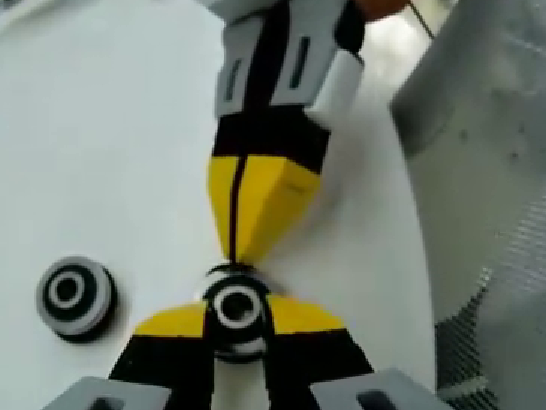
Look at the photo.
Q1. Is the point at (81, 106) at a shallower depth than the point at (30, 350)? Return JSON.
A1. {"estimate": false}

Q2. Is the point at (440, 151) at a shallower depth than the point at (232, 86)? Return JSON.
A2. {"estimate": false}

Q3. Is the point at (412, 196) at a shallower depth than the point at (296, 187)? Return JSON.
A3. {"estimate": false}

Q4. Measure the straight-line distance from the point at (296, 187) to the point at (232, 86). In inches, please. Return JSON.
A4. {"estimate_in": 2.7}

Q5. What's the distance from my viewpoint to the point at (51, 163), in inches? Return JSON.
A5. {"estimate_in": 7.8}

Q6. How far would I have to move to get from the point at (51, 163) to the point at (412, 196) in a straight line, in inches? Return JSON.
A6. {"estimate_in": 10.1}

